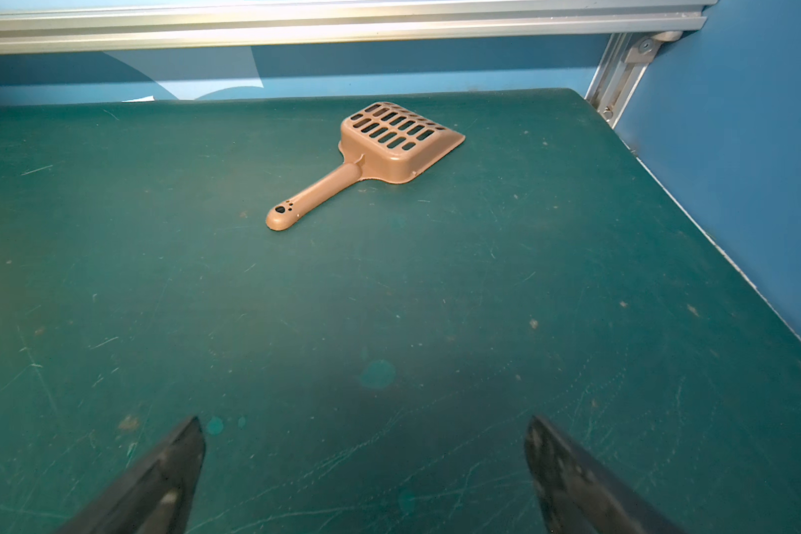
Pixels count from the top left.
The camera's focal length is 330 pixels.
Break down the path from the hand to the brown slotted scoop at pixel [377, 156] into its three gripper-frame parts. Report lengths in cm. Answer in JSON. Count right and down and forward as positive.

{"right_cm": 1.6, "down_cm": -3.3, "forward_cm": 23.5}

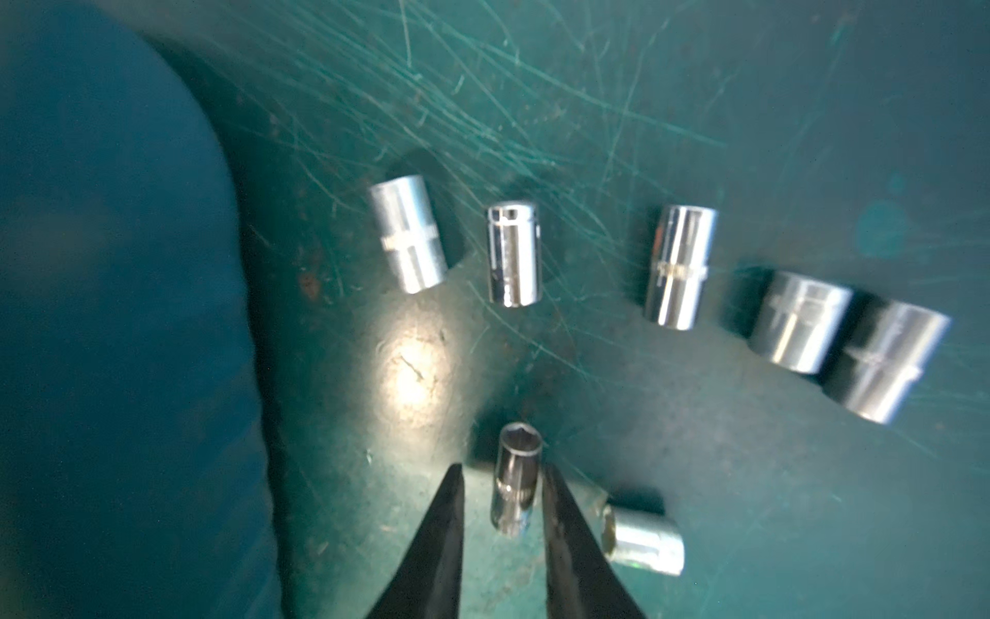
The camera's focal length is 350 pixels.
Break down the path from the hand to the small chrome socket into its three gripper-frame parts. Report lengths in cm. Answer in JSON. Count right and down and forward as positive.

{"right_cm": 0.6, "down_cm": -0.9, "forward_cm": -0.1}

